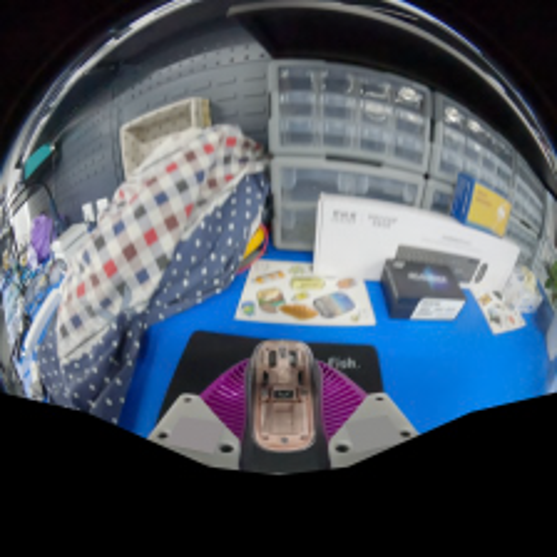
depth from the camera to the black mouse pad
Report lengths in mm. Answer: 266 millimeters
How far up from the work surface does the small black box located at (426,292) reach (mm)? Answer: 54 millimeters
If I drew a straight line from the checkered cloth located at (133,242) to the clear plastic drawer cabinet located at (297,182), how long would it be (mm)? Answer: 282 millimeters
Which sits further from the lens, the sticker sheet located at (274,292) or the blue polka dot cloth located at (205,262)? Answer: the sticker sheet
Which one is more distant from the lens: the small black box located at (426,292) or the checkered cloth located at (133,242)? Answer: the small black box
